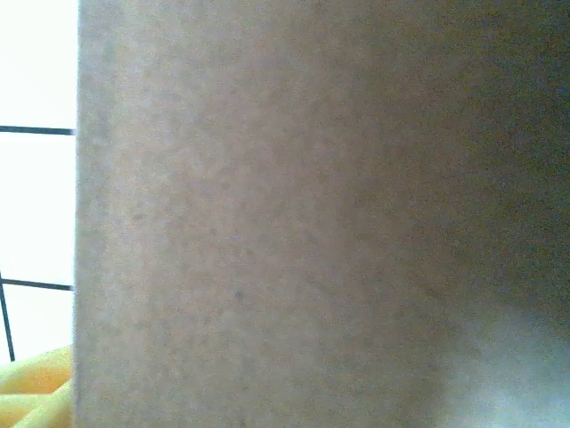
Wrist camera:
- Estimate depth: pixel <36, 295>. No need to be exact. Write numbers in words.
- Twenty-three centimetres.
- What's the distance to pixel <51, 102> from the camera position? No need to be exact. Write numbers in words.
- Twenty centimetres.
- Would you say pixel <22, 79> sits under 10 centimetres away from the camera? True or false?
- False.
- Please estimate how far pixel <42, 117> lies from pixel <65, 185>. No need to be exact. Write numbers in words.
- Four centimetres.
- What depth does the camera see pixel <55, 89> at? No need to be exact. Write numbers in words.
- Twenty centimetres.
